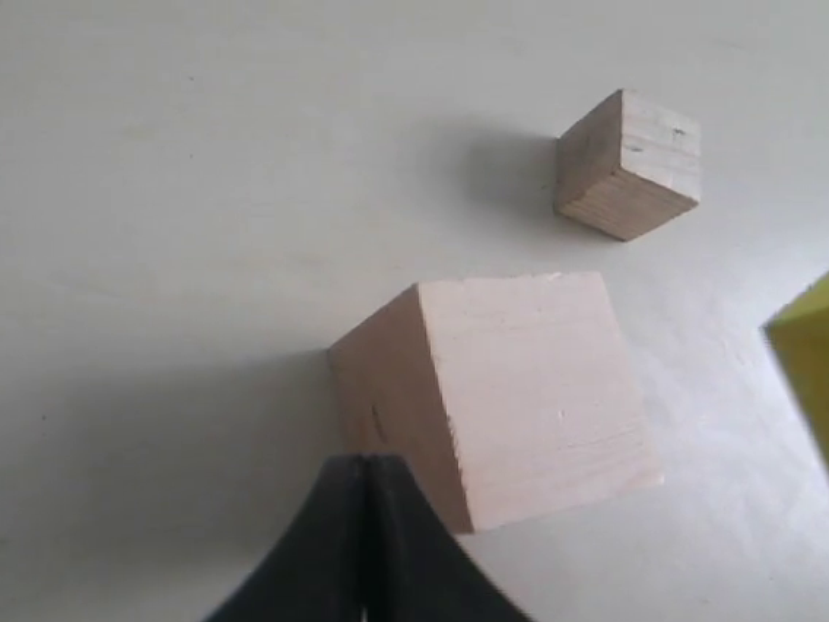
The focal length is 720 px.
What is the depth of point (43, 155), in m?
0.28
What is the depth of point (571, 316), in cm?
25.3
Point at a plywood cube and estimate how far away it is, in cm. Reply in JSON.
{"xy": [495, 383], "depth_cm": 23.0}
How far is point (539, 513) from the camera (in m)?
0.22
